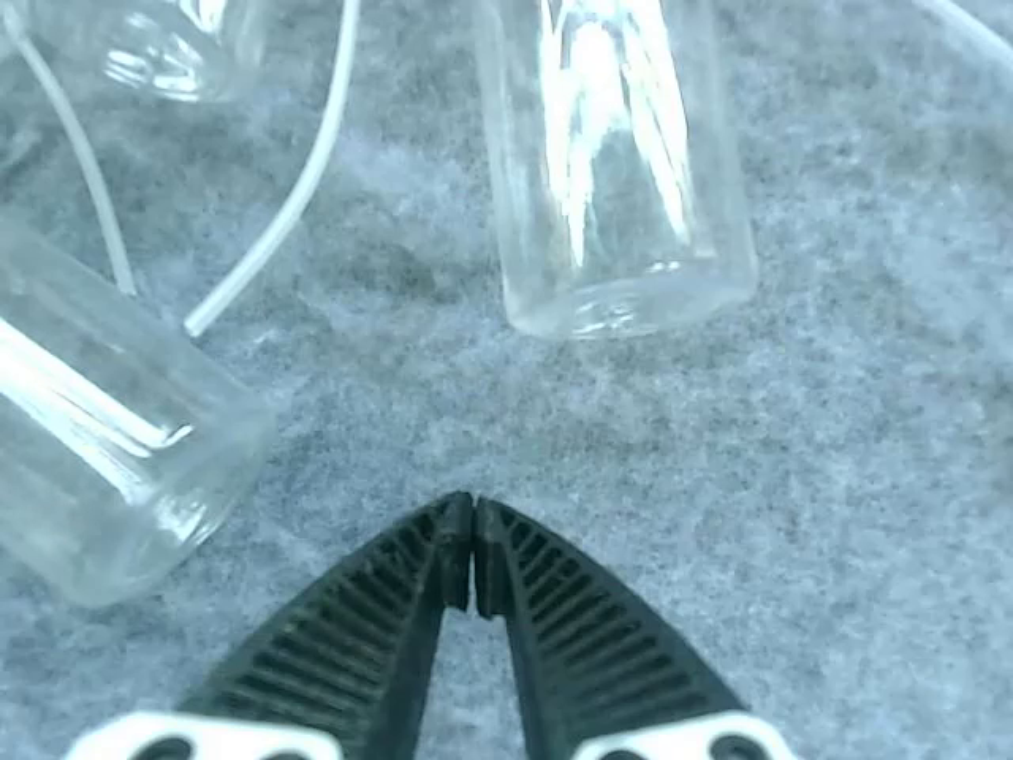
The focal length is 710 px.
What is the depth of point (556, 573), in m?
0.105
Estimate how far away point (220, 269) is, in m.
0.143
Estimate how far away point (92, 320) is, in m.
0.142
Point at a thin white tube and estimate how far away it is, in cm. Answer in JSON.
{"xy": [261, 252], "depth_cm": 14.3}
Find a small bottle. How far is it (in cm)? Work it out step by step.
Location: (621, 198)
Edges: (492, 175), (734, 147)
Size in the image = √((734 - 492)² + (175 - 147)²) = 244 px
Actual size ≈ 4.9 cm
Distance from the camera = focal length · actual size / size in the image = 710 · 4.9 / 244 = 14.3 cm
